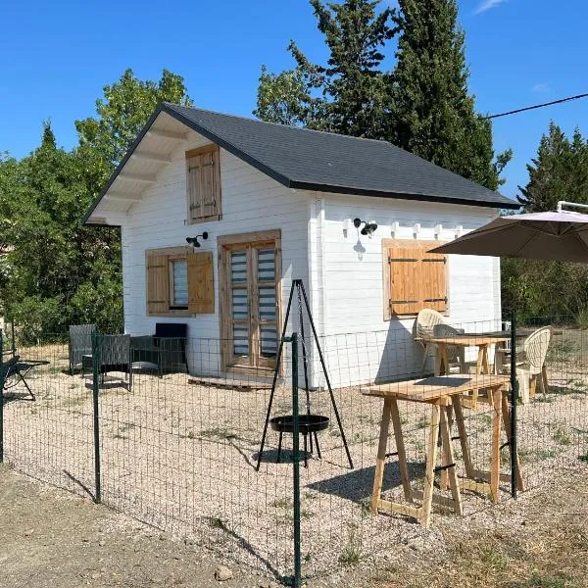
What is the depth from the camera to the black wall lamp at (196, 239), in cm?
1224.2
